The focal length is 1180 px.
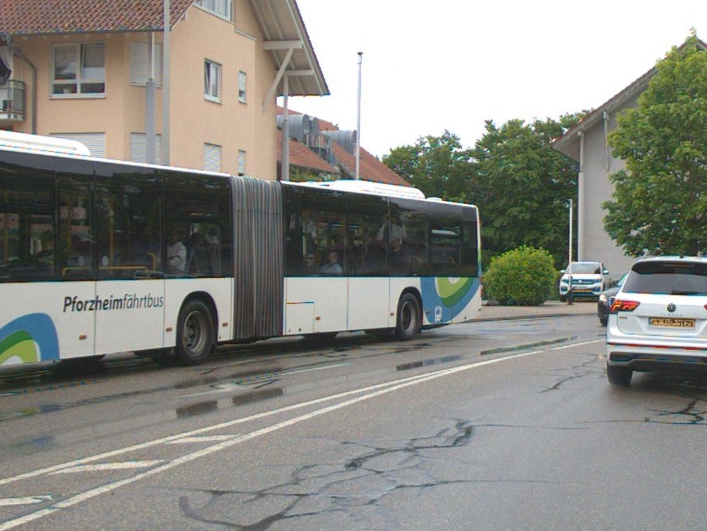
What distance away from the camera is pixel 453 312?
24967 mm

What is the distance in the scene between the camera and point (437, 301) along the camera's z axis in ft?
79.8

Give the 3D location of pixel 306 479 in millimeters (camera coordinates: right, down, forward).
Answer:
(-330, 1459, 8573)

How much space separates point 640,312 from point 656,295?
10.7 inches

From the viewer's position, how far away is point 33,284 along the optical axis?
14701mm

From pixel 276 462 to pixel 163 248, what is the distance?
9328mm

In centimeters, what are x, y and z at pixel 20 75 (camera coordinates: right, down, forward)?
(-1063, -581, 3927)

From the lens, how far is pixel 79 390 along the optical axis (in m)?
14.5

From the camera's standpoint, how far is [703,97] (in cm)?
4823

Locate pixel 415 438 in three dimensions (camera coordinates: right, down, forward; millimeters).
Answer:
(548, 1453, 10448)

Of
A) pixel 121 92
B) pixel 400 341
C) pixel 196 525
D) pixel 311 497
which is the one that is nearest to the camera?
pixel 196 525

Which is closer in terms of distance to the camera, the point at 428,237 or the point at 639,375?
the point at 639,375

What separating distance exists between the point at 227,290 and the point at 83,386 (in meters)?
3.61

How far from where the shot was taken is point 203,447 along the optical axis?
9902 millimetres

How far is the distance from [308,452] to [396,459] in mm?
818

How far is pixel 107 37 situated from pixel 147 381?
23.3 meters

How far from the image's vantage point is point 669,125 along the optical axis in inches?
1879

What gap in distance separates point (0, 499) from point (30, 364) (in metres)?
6.95

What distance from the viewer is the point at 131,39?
125ft

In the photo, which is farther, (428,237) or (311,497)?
(428,237)

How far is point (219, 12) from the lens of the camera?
1678 inches

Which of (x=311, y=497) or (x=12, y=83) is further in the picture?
(x=12, y=83)

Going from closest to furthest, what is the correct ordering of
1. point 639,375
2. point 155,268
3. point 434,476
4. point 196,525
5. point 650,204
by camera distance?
point 196,525 < point 434,476 < point 639,375 < point 155,268 < point 650,204
